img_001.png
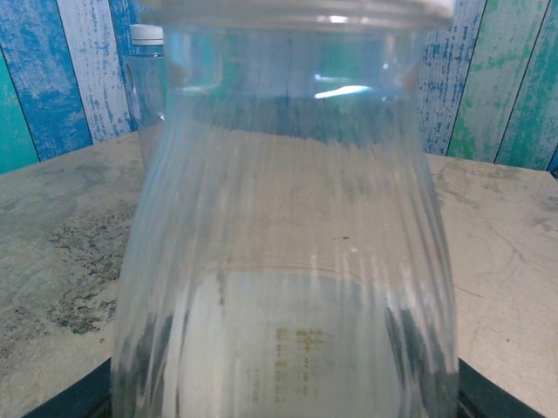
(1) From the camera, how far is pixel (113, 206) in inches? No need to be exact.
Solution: 15 inches.
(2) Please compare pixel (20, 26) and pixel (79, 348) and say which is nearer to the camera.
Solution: Pixel (79, 348).
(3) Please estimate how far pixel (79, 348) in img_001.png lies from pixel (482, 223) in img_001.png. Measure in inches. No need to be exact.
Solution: 15 inches.
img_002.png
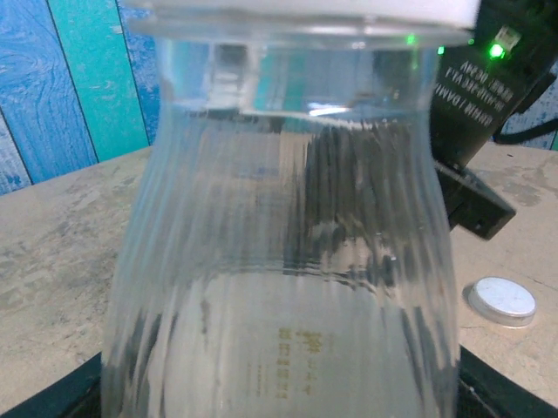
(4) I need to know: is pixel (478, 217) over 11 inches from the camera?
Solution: No.
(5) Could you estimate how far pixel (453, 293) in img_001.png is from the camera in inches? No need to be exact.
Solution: 11 inches.
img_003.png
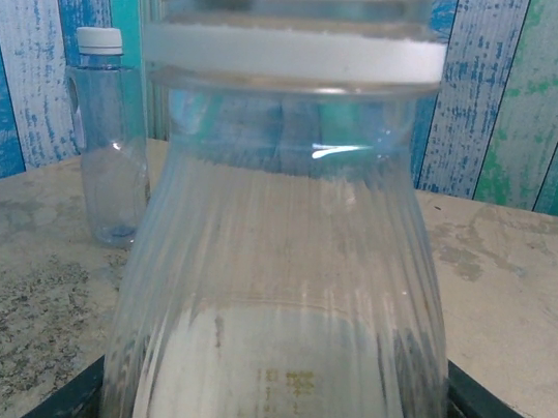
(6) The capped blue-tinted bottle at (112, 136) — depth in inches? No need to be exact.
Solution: 13 inches.
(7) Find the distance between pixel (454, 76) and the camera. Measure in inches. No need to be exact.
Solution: 22 inches.
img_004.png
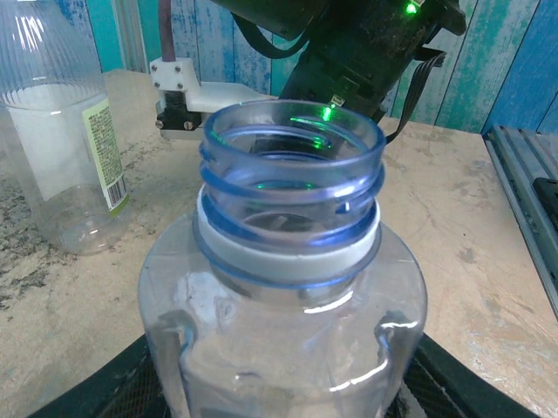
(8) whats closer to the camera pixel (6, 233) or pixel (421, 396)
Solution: Pixel (421, 396).
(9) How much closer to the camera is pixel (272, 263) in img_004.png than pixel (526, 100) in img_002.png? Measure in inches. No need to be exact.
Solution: 2 inches.
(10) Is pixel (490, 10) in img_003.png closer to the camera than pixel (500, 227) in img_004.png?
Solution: No.
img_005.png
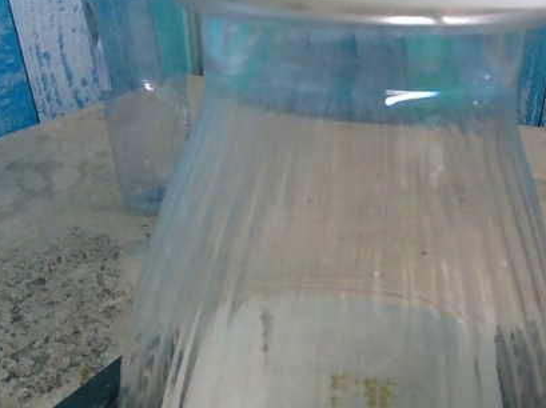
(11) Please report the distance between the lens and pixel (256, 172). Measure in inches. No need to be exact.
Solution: 3 inches.
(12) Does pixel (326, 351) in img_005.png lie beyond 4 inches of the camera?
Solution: No.
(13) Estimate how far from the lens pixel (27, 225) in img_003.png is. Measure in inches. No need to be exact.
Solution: 15 inches.
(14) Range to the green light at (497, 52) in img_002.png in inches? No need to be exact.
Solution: 4 inches.
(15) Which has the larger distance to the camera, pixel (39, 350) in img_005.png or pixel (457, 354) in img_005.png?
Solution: Pixel (39, 350) in img_005.png.
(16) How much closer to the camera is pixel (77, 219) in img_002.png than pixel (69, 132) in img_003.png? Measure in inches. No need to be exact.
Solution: 9 inches.
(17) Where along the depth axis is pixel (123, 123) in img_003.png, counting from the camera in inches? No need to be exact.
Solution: 13 inches.
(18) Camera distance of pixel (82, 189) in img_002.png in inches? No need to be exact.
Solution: 17 inches.
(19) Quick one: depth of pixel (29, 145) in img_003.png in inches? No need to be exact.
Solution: 21 inches.
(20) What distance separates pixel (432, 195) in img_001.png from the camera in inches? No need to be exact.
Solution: 17 inches.
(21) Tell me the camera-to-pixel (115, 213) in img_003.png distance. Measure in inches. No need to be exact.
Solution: 14 inches.
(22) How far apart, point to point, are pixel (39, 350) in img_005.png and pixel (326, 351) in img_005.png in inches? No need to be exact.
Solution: 10 inches.
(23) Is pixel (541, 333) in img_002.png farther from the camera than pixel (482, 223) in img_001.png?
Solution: No.
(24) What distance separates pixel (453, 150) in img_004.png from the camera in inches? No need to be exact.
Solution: 19 inches.
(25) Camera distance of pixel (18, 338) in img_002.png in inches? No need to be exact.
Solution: 9 inches.
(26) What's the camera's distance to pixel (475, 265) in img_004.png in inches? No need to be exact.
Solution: 12 inches.
